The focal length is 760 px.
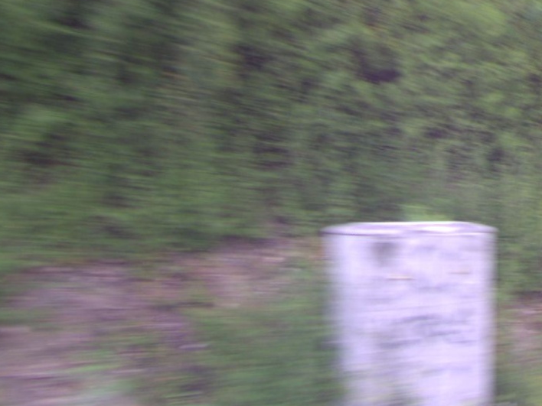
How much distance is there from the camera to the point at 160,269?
6.29 meters

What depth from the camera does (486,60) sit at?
9096mm

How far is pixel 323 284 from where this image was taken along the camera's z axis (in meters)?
4.84

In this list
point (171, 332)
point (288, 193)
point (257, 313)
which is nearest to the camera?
point (257, 313)

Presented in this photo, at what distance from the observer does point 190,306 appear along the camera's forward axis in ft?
19.5

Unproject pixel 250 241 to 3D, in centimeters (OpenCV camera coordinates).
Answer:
(-16, 33, 685)

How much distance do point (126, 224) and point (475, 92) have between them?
4.52 metres

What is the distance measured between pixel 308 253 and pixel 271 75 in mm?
3252

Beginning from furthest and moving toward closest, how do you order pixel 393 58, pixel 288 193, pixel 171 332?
pixel 393 58, pixel 288 193, pixel 171 332

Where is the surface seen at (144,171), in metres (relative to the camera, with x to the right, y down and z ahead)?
(-1.06, -0.26, 6.85)

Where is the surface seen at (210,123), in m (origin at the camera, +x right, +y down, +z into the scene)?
(-0.49, -0.66, 6.73)

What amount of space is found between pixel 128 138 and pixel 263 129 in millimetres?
1538

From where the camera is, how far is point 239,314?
5.51 meters

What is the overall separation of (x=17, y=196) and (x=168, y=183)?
1.15 m

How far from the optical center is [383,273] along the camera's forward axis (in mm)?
4633

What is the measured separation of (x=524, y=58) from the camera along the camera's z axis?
30.8ft

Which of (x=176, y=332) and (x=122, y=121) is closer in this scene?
(x=176, y=332)

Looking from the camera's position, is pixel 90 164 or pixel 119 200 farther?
pixel 119 200

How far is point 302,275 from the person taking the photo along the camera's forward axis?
464 cm

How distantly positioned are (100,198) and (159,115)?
0.98 metres

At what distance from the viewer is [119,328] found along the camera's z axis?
5.76 m

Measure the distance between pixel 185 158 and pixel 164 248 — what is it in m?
0.88

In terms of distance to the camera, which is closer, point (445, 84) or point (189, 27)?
point (189, 27)
